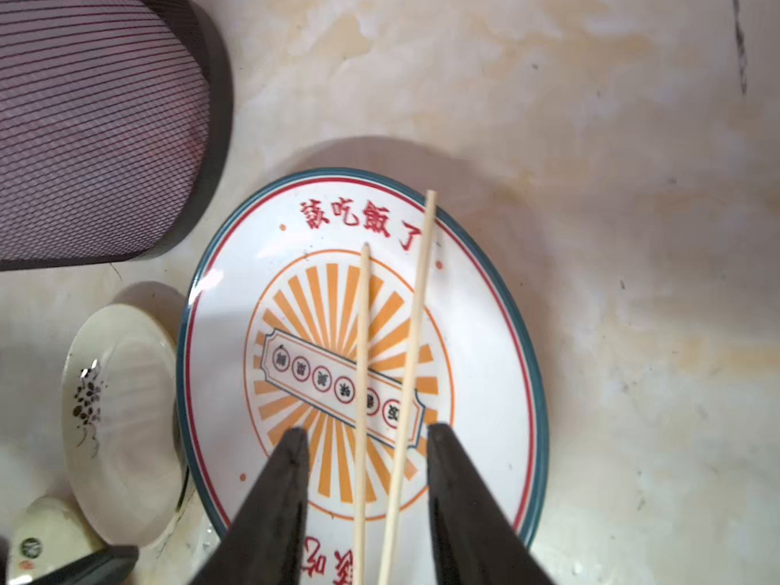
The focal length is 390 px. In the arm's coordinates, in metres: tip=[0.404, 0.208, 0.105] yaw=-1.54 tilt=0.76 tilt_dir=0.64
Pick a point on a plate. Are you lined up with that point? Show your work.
Plate: at (268, 335)
Spot straight below the gripper: (456, 389)
Offset right in the image ≈ -0.109 m
Offset up in the image ≈ 0.016 m
Image right, in the arm's axes = (cos(yaw), sin(yaw)) = (cos(-1.54), sin(-1.54)) = (0.031, -1.000)
Image up, in the arm's axes = (-sin(yaw), cos(yaw)) = (1.000, 0.031)
Move = offset right · image right + offset up · image up = -0.109 · (0.031, -1.000) + 0.016 · (1.000, 0.031) = (0.013, 0.109) m
Target = tip + move = (0.404, 0.208) + (0.013, 0.109) = (0.417, 0.317) m
Length of the move = √(0.013² + 0.109²) = 0.110 m
Lined up (within 0.02 m)? 0.110 ≥ 0.02, so no
